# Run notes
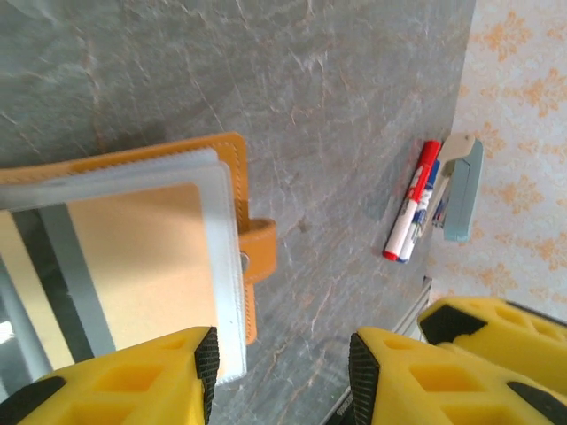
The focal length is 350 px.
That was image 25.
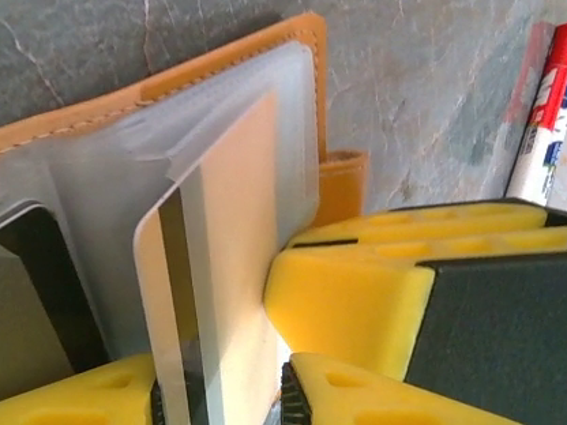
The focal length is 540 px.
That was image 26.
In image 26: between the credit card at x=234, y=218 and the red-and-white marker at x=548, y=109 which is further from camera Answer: The red-and-white marker sits farther back.
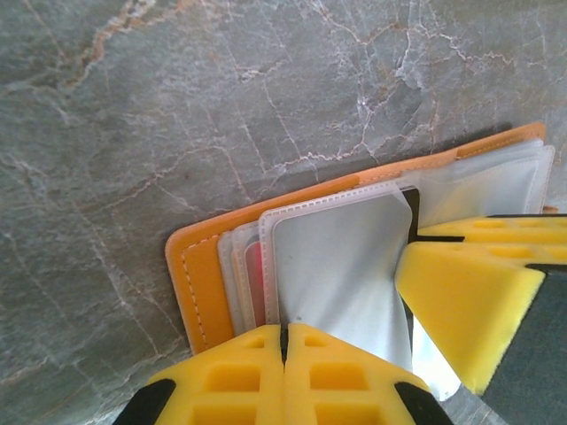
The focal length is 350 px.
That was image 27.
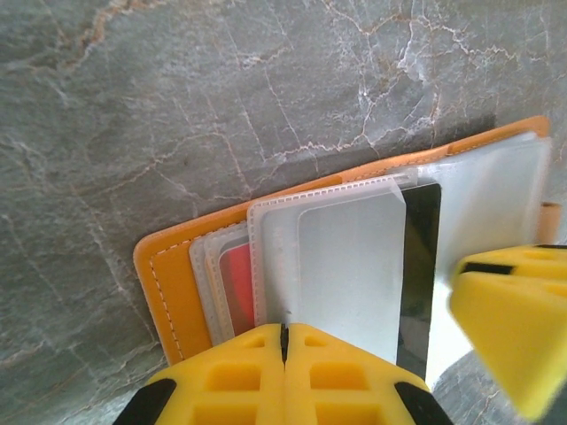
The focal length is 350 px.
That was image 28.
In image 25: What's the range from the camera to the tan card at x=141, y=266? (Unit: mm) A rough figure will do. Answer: Approximately 109 mm.
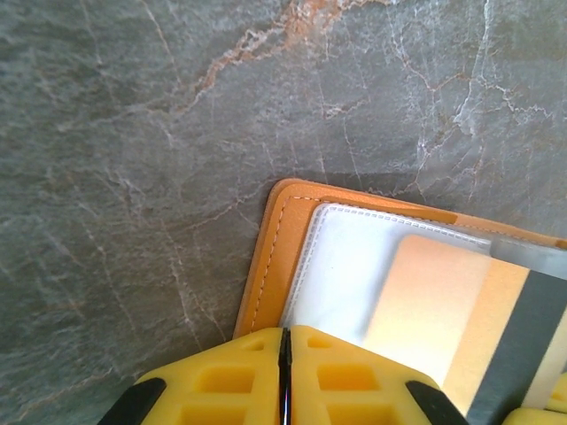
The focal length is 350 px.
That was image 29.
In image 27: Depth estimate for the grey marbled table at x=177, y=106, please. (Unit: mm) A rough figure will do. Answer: It's roughly 73 mm from the lens.
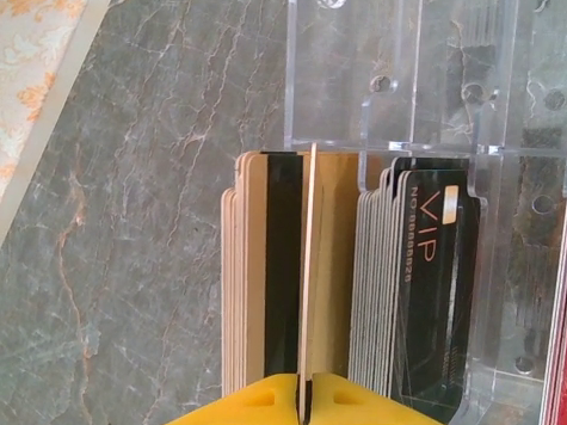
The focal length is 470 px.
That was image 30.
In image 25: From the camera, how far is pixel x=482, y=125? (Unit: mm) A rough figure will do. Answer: It's 490 mm away.
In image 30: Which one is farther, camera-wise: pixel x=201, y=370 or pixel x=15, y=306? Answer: Pixel x=15, y=306, I'd say.
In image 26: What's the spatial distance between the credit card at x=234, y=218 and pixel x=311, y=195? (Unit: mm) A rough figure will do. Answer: Close to 36 mm.
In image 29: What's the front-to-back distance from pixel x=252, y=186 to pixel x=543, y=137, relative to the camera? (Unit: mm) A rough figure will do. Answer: Around 64 mm, I think.
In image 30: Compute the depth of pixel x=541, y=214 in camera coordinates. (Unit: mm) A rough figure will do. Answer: 187 mm.
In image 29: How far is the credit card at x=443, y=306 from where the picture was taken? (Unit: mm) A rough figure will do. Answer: 99 mm from the camera.
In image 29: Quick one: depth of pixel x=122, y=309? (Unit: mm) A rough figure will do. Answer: Maybe 71 mm.
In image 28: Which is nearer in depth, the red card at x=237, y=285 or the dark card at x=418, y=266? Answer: The red card, I think.
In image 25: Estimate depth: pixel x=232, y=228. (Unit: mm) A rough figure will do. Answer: About 119 mm.
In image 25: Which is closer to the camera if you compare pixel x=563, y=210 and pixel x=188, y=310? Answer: Looks like pixel x=188, y=310.
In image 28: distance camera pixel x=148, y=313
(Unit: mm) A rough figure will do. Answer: Maybe 83 mm.
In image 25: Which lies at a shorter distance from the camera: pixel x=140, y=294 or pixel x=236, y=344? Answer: Pixel x=140, y=294 is in front.
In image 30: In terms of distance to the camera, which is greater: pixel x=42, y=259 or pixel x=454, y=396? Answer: Farther: pixel x=42, y=259
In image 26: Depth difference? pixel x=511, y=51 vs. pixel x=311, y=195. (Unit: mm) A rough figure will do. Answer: It's 167 mm deeper.
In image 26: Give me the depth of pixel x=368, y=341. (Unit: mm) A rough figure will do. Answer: Approximately 101 mm.
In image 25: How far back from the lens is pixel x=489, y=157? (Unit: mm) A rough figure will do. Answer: Its depth is about 495 mm.
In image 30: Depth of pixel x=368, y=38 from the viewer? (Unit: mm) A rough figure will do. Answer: Depth: 214 mm.
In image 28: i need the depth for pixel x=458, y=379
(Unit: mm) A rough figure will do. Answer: I'd estimate 191 mm.
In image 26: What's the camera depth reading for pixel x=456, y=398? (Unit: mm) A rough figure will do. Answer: Maybe 99 mm.
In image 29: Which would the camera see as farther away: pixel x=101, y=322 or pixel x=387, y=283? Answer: It's pixel x=387, y=283.
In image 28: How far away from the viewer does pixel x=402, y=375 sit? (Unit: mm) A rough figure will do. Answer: I'd say 65 mm.
